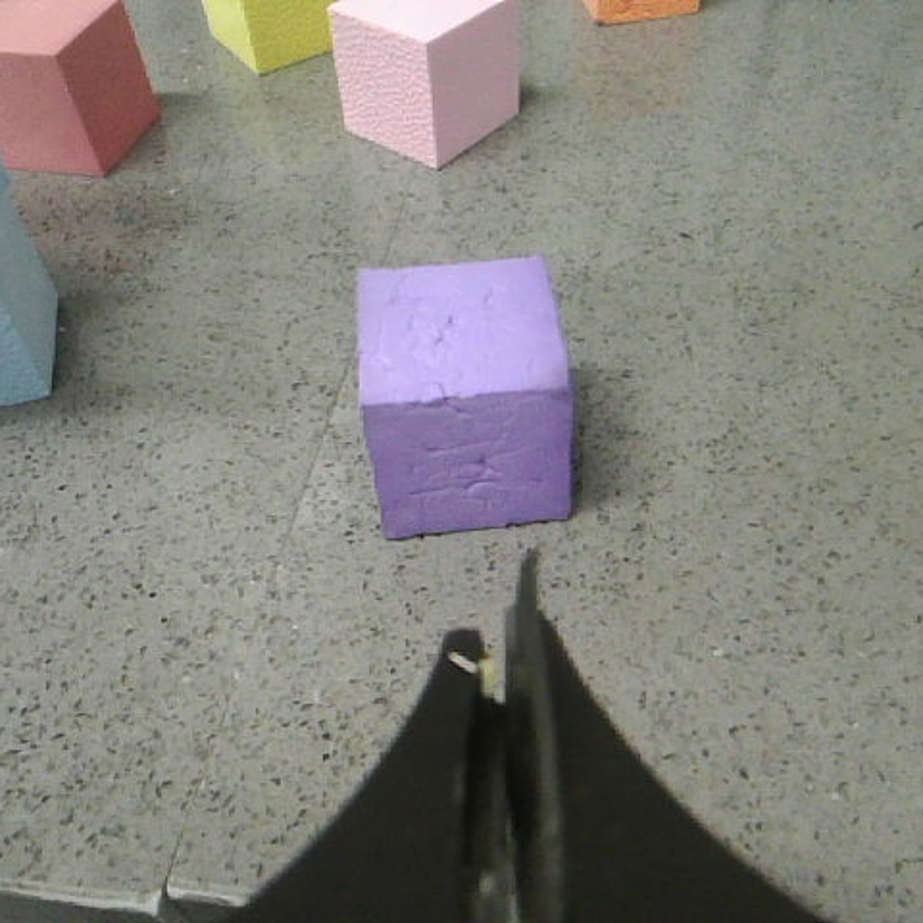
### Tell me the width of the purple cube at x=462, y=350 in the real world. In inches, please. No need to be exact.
That'd be about 2 inches.

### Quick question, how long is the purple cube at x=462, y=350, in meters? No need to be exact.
Roughly 0.08 meters.

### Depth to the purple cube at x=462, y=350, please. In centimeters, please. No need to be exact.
The camera is 26 centimeters from the purple cube at x=462, y=350.

